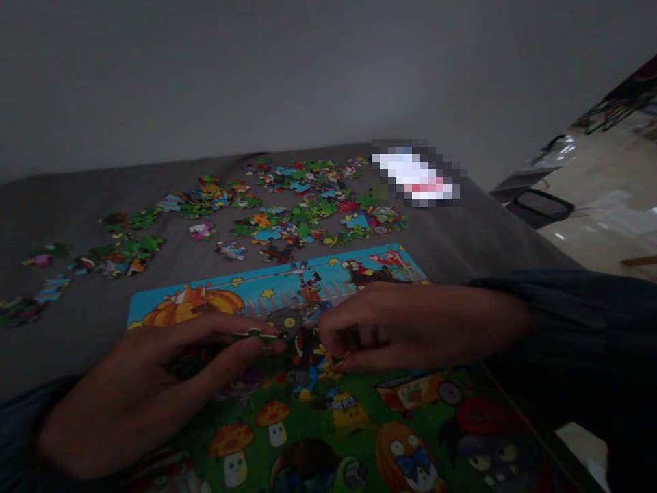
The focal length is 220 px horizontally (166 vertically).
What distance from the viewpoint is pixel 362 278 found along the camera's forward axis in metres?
0.245

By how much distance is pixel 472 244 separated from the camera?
29.6 cm

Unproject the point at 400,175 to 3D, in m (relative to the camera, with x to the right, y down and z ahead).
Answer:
(0.117, -0.156, 0.372)

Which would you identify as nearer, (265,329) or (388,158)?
(265,329)

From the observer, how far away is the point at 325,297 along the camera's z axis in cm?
22.4

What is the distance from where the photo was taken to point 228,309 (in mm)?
206

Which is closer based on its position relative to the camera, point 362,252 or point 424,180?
point 362,252

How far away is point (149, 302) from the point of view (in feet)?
0.655

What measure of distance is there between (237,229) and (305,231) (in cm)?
8.6

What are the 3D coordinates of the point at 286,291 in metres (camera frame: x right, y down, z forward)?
(-0.044, 0.062, 0.223)

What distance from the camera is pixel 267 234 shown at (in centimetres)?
26.7

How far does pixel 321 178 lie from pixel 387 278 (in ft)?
0.739

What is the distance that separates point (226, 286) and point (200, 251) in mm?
68

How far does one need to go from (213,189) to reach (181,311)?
0.219 metres

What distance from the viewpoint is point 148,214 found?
10.15 inches

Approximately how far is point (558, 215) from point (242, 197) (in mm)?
1367

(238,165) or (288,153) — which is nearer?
(238,165)

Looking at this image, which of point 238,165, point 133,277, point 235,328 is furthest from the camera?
point 238,165

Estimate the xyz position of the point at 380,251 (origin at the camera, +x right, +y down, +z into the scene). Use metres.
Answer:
(0.062, 0.007, 0.271)

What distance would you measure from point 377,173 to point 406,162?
4.8 cm

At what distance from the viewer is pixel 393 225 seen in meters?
0.302

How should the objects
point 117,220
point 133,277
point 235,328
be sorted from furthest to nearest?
point 117,220, point 133,277, point 235,328

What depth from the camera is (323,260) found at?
0.832 ft
